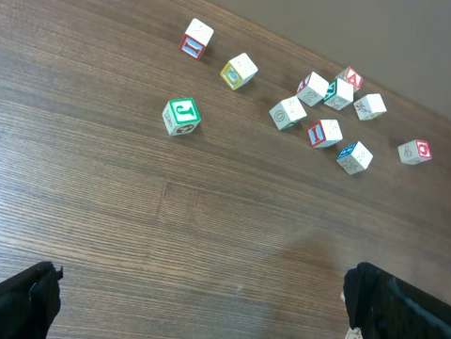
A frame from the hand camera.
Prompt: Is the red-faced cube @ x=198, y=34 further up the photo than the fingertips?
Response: Yes.

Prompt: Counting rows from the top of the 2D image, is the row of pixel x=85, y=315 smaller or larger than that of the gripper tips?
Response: The row number is larger for pixel x=85, y=315.

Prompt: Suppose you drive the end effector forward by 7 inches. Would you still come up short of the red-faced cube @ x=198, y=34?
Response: yes

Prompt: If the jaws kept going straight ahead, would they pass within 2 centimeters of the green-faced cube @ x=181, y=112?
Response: no

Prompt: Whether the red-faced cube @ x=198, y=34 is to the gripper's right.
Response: no

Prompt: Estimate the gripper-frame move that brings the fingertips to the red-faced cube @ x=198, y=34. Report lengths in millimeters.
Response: Move the gripper 12 millimeters left, 57 millimeters up and 337 millimeters forward.

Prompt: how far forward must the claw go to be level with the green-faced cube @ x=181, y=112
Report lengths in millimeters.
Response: Around 252 millimeters forward.

